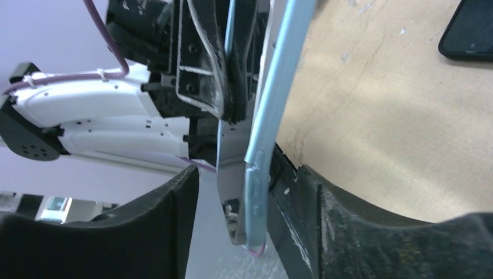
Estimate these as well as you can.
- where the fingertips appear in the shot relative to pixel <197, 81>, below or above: Below.
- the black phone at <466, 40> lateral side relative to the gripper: Right.
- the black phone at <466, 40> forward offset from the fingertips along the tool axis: 12 cm.
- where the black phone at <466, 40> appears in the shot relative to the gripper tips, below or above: Above.
